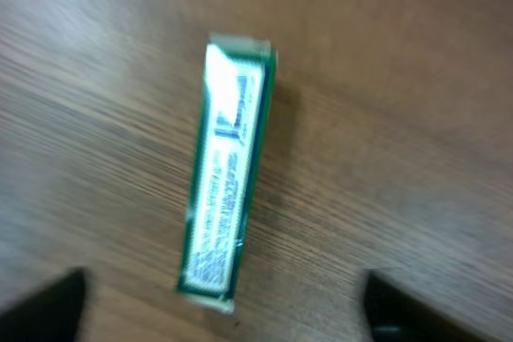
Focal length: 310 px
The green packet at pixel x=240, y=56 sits 7 centimetres from the gripper's fingertips.
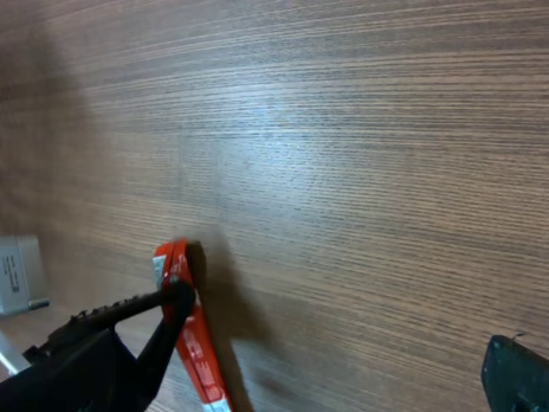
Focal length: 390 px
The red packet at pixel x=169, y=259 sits 21 centimetres from the gripper's fingertips.
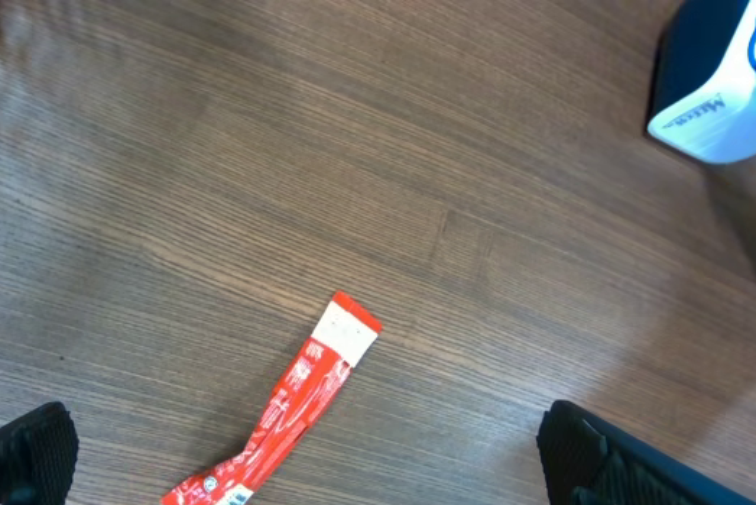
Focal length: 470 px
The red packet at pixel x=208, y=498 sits 18 centimetres from the gripper's fingertips.
